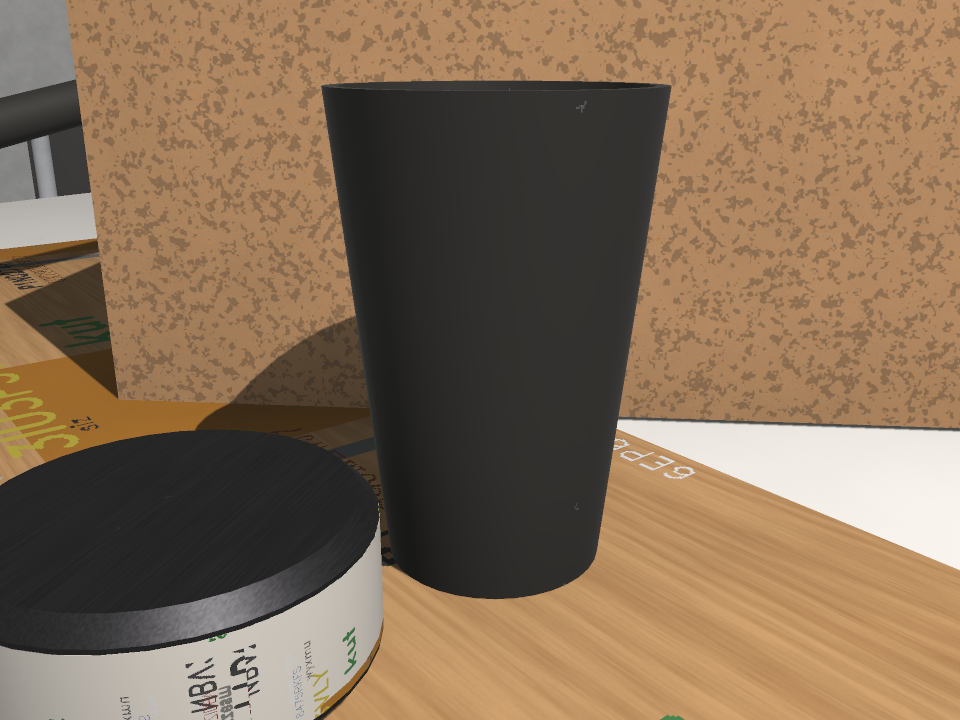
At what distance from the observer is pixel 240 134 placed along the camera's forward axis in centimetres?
30.4

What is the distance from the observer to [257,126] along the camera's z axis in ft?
0.99

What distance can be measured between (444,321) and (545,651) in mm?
74

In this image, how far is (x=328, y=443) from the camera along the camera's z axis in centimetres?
30.0

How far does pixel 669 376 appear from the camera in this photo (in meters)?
0.32

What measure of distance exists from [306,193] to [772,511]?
0.18m

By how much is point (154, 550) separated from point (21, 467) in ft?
0.47

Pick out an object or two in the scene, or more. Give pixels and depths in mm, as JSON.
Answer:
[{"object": "cup", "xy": [495, 311], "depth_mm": 185}]

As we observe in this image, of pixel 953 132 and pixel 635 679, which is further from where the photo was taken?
pixel 953 132

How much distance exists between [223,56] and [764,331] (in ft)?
0.66

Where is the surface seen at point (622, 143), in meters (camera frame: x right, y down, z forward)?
(0.028, -0.043, 0.180)

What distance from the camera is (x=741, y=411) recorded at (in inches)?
12.50

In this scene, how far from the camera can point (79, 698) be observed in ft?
0.49

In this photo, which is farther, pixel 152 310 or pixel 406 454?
pixel 152 310

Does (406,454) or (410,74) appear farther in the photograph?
(410,74)

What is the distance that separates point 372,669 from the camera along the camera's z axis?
189mm

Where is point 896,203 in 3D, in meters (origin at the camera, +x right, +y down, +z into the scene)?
(0.132, -0.050, 0.291)

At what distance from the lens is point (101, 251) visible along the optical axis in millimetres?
321
